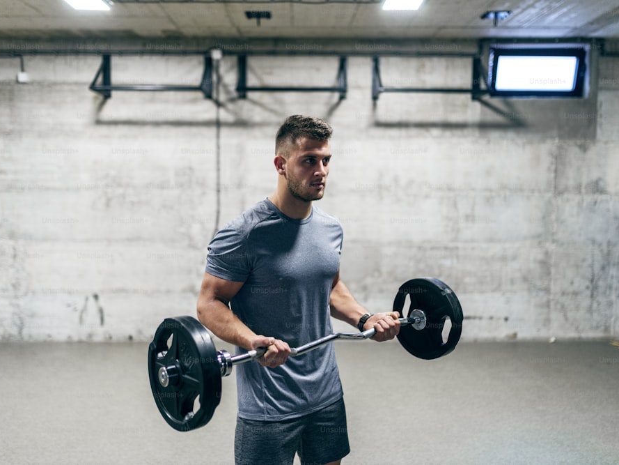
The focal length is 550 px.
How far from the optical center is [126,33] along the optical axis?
4497 millimetres

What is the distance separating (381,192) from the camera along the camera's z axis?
4787mm

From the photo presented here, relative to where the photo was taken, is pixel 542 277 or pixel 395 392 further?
pixel 542 277

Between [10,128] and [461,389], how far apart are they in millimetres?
4215

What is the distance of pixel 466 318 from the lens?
194 inches

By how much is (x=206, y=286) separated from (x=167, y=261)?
3378 mm

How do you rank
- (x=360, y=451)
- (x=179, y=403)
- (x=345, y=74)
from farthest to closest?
(x=345, y=74) → (x=360, y=451) → (x=179, y=403)

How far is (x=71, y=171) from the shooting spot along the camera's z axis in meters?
4.73

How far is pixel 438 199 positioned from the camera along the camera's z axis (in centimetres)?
481

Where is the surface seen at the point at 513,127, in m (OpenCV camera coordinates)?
(1.77, -0.91, 4.78)

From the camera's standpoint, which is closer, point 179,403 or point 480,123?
point 179,403

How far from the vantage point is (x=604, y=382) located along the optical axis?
3.82 meters

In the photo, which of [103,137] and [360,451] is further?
[103,137]

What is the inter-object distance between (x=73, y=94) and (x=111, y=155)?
24.1 inches

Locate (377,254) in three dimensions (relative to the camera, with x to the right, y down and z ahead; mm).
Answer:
(597, 191, 4846)

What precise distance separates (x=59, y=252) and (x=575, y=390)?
13.9ft

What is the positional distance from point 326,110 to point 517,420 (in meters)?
2.83

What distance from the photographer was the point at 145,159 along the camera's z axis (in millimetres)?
4721

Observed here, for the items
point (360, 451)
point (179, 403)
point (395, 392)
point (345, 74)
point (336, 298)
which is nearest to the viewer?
point (179, 403)

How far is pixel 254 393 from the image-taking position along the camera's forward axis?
1552mm

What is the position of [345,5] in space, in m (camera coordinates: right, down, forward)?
(0.24, -1.55, 3.74)

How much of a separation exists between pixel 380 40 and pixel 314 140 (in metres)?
3.48

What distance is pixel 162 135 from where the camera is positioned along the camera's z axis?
4699 millimetres
